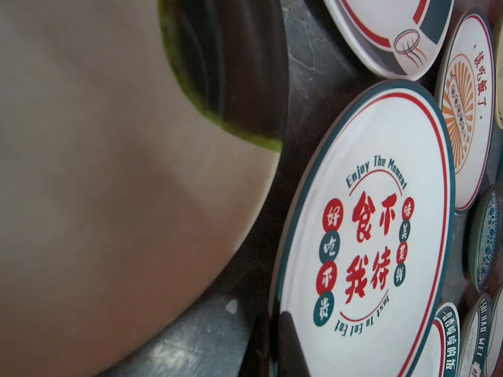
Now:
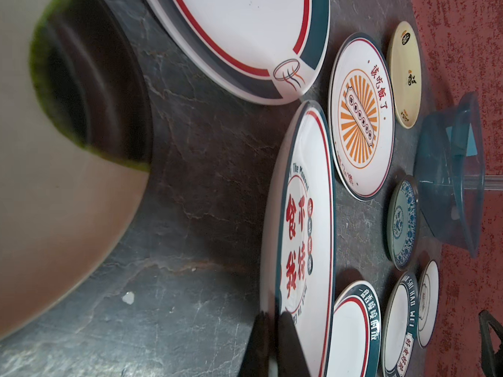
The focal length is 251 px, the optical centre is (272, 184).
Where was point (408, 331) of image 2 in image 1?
[475, 360]
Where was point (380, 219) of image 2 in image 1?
[462, 231]
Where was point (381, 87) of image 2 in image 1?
[482, 80]
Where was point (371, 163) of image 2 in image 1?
[462, 170]
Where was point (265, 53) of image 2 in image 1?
[387, 18]
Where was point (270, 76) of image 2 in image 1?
[391, 47]
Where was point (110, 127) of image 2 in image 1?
[240, 90]
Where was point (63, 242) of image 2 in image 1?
[181, 235]
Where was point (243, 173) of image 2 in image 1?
hidden
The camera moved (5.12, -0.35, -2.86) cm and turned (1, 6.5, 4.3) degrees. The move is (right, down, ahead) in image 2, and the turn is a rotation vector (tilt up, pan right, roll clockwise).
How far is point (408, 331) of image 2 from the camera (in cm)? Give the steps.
Match in image 1: (475, 360)
Lens distortion: small, but non-square pixels can throw off triangulation
Depth by eye: about 48.9 cm
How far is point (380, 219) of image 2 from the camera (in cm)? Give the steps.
Match in image 1: (462, 231)
Lens distortion: small
Corrected for the turn = (462, 231) rotated by (-1, -6.5, -4.3) degrees = (424, 220)
Disparity in x = 424 - 380 = 44 px
Pixels from centre = 424 - 272 = 152 px
Depth = (focal length * move right - pixels from centre * move ahead) / disparity = (251 * 5.12 - 152 * (-2.86)) / 44 = (1285.12 - (-434.72)) / 44 = 1719.84 / 44 = 39.1 cm
